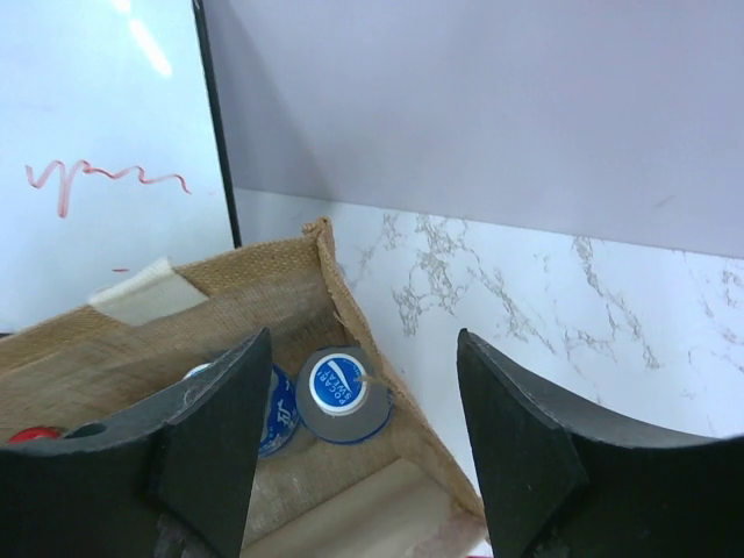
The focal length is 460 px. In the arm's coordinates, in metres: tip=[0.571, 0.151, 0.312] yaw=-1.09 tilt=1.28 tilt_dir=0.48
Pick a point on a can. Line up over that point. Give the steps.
Can: at (344, 406)
Where the gripper would land: (366, 390)
Error right in the picture ≈ -0.011 m
Error up in the picture ≈ -0.008 m
Picture right, in the arm's axes = (cos(yaw), sin(yaw)) = (cos(-1.09), sin(-1.09)) = (0.462, -0.887)
Picture up, in the arm's axes = (-sin(yaw), cos(yaw)) = (0.887, 0.462)
Move = error right * picture right + error up * picture up = -0.011 * (0.462, -0.887) + (-0.008) * (0.887, 0.462) = (-0.012, 0.006) m
Goal = tip + move = (0.571, 0.151) + (-0.012, 0.006) = (0.559, 0.157) m
Distance to move = sqrt((-0.012)^2 + 0.006^2) = 0.013 m
Lined up before the move (within 0.02 m)? 0.013 < 0.02, so yes
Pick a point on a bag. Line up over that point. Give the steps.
Bag: at (329, 481)
Where the gripper would land: (366, 390)
Error right in the picture ≈ -0.034 m
Error up in the picture ≈ -0.044 m
Picture right, in the arm's axes = (cos(yaw), sin(yaw)) = (cos(-1.09), sin(-1.09)) = (0.462, -0.887)
Picture up, in the arm's axes = (-sin(yaw), cos(yaw)) = (0.887, 0.462)
Move = error right * picture right + error up * picture up = -0.034 * (0.462, -0.887) + (-0.044) * (0.887, 0.462) = (-0.055, 0.010) m
Goal = tip + move = (0.571, 0.151) + (-0.055, 0.010) = (0.516, 0.161) m
Distance to move = sqrt((-0.055)^2 + 0.010^2) = 0.056 m
Lined up before the move (within 0.02 m)? 0.056 >= 0.02, so no
